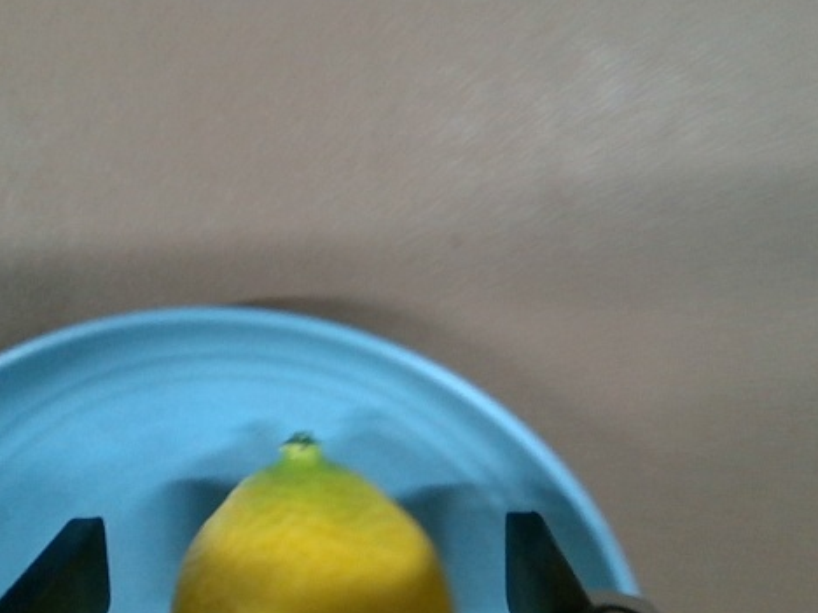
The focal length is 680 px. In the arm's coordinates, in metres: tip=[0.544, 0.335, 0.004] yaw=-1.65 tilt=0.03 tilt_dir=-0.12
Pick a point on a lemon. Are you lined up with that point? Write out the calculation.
Lemon: at (311, 587)
Where the gripper would land: (308, 523)
Error right in the image ~ 0.003 m
Error up in the image ~ 0.009 m (as if seen from straight overhead; perspective puts the point's pixel below the landing spot)
Image right, in the arm's axes = (cos(yaw), sin(yaw)) = (cos(-1.65), sin(-1.65)) = (-0.079, -0.997)
Image up, in the arm's axes = (-sin(yaw), cos(yaw)) = (0.997, -0.079)
Move = error right * image right + error up * image up = 0.003 * (-0.079, -0.997) + 0.009 * (0.997, -0.079) = (0.009, -0.004) m
Goal = tip + move = (0.544, 0.335) + (0.009, -0.004) = (0.553, 0.331) m
Distance to move = sqrt(0.009**2 + (-0.004)**2) = 0.010 m
Lined up (within 0.02 m)? 0.010 < 0.02, so yes
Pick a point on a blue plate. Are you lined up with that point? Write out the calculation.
Blue plate: at (126, 421)
Where the gripper would land: (308, 523)
Error right in the image ~ -0.043 m
Error up in the image ~ 0.026 m
Image right, in the arm's axes = (cos(yaw), sin(yaw)) = (cos(-1.65), sin(-1.65)) = (-0.079, -0.997)
Image up, in the arm's axes = (-sin(yaw), cos(yaw)) = (0.997, -0.079)
Move = error right * image right + error up * image up = -0.043 * (-0.079, -0.997) + 0.026 * (0.997, -0.079) = (0.029, 0.041) m
Goal = tip + move = (0.544, 0.335) + (0.029, 0.041) = (0.573, 0.376) m
Distance to move = sqrt(0.029**2 + 0.041**2) = 0.050 m
Lined up (within 0.02 m)? 0.050 >= 0.02, so no
